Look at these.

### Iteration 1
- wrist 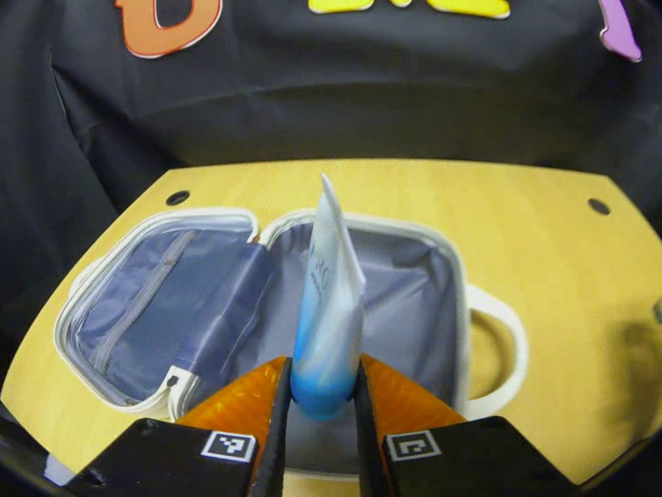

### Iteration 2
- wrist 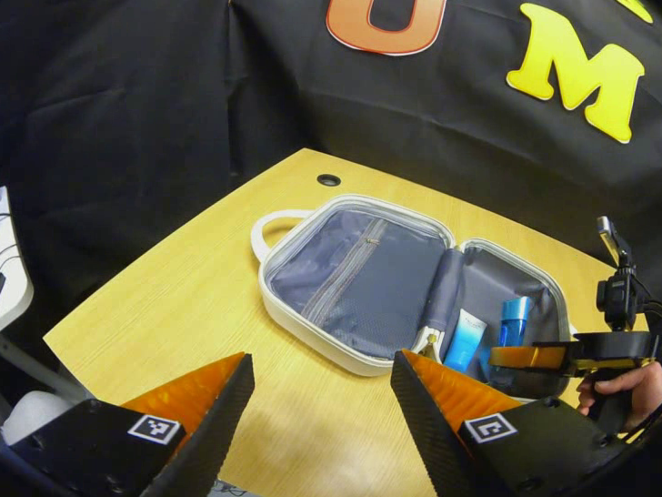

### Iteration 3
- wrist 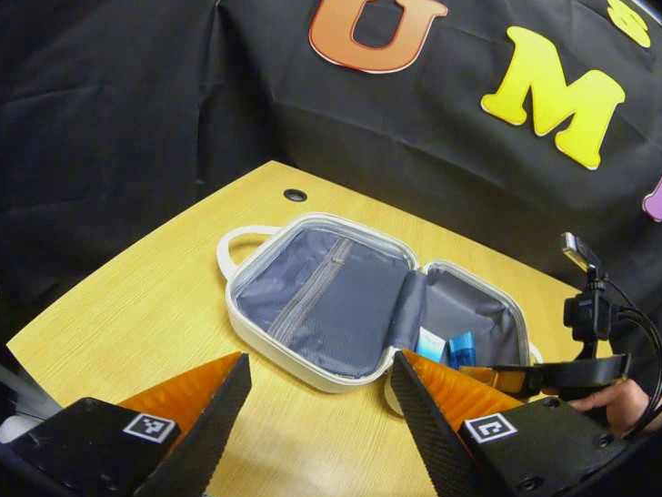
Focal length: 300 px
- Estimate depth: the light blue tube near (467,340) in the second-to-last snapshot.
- 321 millimeters
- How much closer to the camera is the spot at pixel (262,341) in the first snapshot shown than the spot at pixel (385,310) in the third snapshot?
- 106 millimeters
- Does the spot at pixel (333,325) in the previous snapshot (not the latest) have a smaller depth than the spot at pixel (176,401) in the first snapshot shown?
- no
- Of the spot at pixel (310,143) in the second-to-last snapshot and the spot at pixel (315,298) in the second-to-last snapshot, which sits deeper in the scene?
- the spot at pixel (310,143) in the second-to-last snapshot
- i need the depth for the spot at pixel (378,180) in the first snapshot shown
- 489 millimeters
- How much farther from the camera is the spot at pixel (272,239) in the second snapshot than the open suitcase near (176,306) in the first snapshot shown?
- 153 millimeters
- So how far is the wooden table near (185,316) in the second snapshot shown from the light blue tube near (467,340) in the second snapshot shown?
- 352 millimeters
